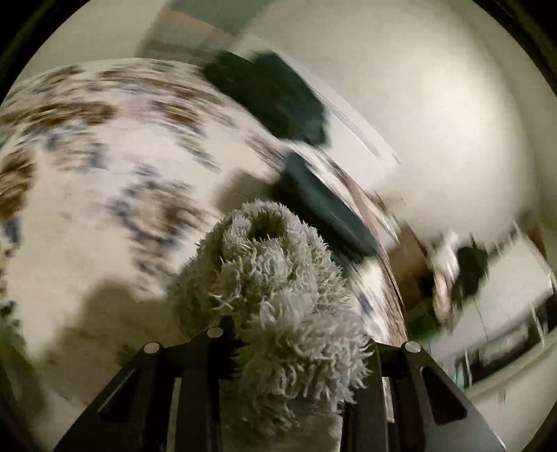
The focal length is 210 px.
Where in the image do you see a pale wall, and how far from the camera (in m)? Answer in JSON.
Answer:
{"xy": [418, 104], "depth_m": 1.529}

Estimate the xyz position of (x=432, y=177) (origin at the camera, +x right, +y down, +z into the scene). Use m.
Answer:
(1.761, -0.692, 1.972)

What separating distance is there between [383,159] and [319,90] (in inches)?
37.51

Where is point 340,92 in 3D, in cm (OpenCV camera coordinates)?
(55.8, -135.1, 162.1)

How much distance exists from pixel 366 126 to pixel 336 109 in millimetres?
341

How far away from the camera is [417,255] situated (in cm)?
196.9

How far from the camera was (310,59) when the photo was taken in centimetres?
144.3

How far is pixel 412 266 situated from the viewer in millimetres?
2000

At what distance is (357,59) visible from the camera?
4.535 ft

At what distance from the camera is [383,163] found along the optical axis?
78.77 inches

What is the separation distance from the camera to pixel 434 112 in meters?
1.52

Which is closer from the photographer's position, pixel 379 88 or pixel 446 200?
pixel 379 88

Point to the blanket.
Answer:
(87, 174)

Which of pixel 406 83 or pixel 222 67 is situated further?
pixel 406 83

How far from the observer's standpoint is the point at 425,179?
200.8 cm

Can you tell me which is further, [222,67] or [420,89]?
[420,89]

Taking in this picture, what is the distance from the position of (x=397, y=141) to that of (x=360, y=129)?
1.410ft

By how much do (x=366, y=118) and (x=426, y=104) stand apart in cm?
73.1

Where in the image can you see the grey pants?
(279,278)

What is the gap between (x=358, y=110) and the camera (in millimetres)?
1707
